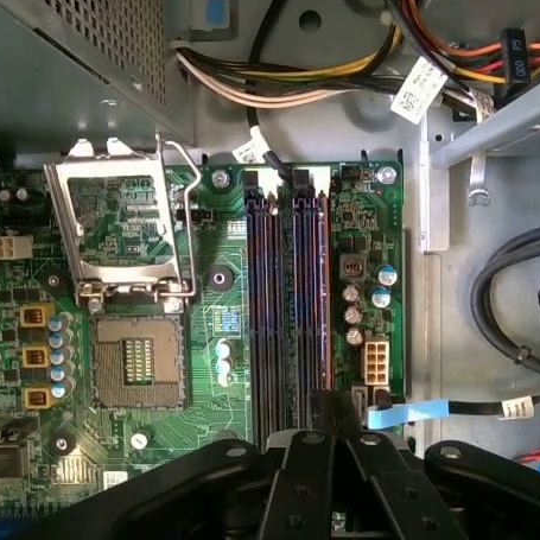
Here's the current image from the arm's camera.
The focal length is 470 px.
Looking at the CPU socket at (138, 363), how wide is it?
around 4.1 centimeters
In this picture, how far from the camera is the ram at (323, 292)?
around 19.6 centimeters
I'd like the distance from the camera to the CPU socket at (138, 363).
around 21.0 centimeters
